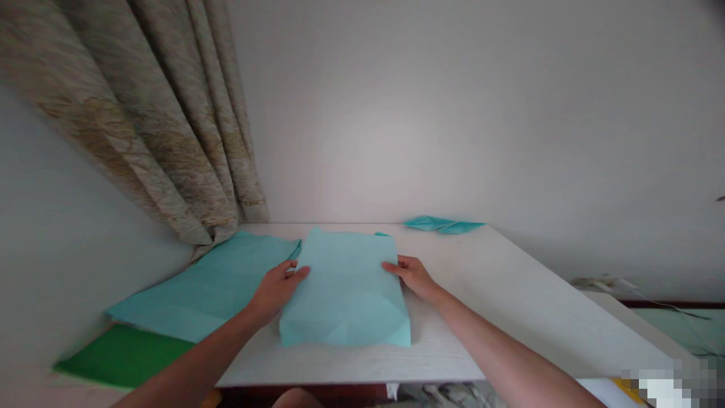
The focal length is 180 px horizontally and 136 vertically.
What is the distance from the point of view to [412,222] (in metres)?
0.625

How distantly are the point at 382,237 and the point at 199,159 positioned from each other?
431 millimetres

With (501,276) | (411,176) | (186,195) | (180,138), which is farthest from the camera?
(411,176)

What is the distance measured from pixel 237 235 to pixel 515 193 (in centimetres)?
102.4

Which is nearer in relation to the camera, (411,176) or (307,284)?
(307,284)

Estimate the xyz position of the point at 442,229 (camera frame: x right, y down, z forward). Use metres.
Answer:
(0.294, 0.140, 0.604)

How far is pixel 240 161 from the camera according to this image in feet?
1.441

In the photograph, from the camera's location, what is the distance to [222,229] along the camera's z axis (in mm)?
466

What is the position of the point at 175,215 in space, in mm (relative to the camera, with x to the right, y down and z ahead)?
(-340, 41, 329)

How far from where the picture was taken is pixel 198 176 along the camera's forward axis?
34.1cm

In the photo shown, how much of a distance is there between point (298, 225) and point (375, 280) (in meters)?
0.375

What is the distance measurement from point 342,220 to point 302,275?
303 millimetres

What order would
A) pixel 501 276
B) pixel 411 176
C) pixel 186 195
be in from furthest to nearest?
pixel 411 176 → pixel 501 276 → pixel 186 195

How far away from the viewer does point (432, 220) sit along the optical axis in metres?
0.630

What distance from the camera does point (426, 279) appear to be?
0.343 m

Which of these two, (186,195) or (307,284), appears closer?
(307,284)

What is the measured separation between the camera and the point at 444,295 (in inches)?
12.53

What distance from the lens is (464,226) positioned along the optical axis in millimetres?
616

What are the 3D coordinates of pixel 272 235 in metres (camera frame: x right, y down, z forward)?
(-0.271, 0.157, 0.563)

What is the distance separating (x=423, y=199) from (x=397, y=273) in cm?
36.9

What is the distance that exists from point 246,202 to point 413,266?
52.6 cm

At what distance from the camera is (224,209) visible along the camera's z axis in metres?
0.415
